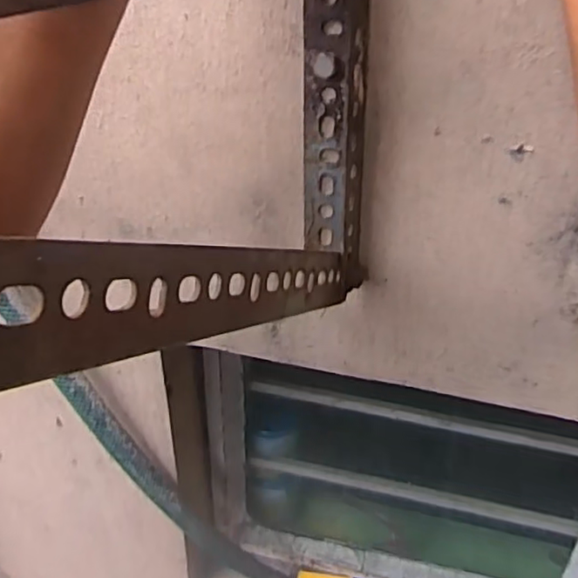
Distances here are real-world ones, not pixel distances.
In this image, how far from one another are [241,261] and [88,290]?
94 mm

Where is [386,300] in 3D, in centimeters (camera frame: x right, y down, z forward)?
(7.0, 0.8, 43.2)

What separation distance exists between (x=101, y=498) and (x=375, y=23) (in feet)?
1.800

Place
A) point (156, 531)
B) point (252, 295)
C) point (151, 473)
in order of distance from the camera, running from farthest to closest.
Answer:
1. point (156, 531)
2. point (151, 473)
3. point (252, 295)

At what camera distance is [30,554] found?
78.0 cm

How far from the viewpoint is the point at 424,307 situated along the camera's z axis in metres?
0.426

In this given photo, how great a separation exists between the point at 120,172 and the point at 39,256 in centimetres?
31.4

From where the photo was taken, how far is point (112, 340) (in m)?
0.177

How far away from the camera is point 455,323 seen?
425 millimetres

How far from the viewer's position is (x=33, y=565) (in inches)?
31.25

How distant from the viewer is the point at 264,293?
277 millimetres

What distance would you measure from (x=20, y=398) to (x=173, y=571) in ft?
0.862

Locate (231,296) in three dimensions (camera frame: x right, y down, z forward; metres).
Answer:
(-0.023, 0.003, 0.244)

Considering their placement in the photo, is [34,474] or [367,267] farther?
[34,474]

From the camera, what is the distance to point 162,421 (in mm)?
571

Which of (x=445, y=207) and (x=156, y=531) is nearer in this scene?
(x=445, y=207)

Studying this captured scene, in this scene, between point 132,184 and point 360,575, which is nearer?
point 132,184

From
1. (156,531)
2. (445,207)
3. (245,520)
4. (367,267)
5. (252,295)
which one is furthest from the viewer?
(245,520)

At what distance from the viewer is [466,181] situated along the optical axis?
14.53 inches

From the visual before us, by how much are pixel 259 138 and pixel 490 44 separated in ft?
0.494

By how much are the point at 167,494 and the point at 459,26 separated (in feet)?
1.609

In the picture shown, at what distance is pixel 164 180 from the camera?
0.436 metres

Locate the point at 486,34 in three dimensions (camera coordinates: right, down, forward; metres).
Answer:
(0.107, -0.138, 0.324)
